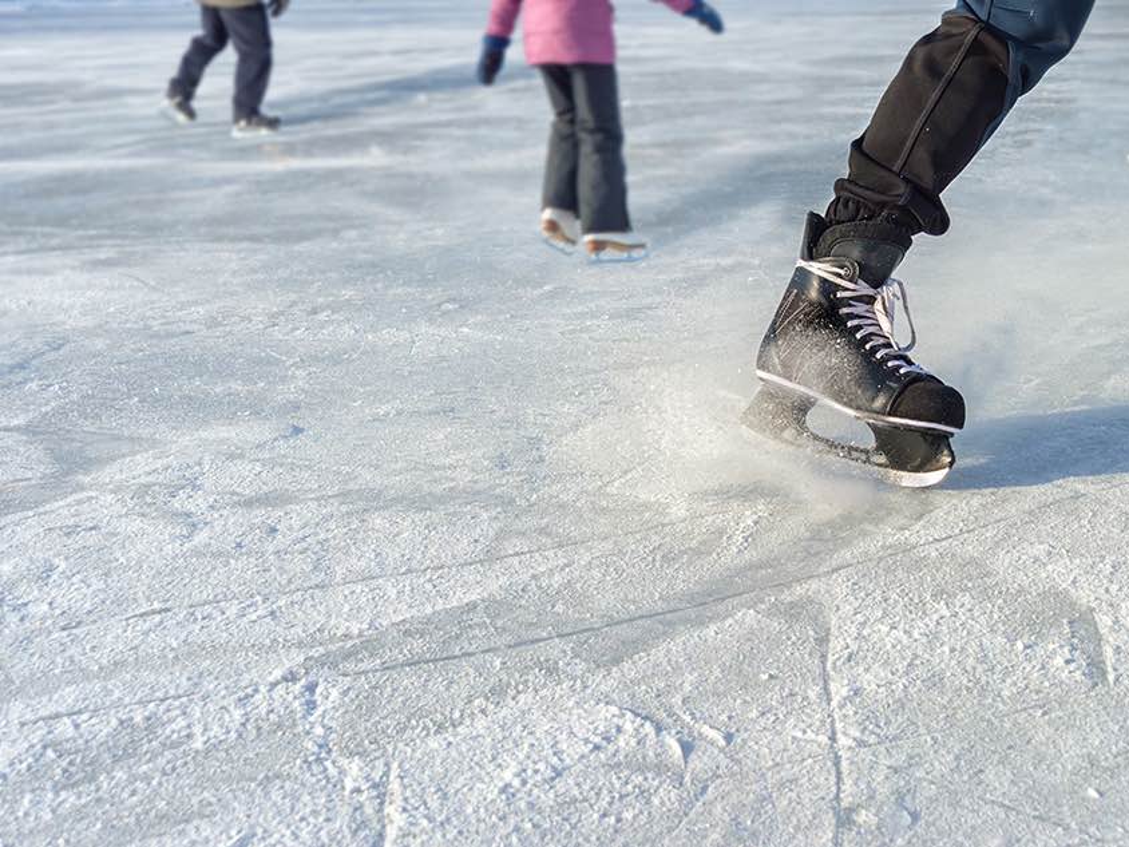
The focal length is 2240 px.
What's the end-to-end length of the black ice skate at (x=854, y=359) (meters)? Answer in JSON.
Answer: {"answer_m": 0.33}
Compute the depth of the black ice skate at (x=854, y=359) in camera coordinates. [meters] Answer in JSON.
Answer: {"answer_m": 2.59}
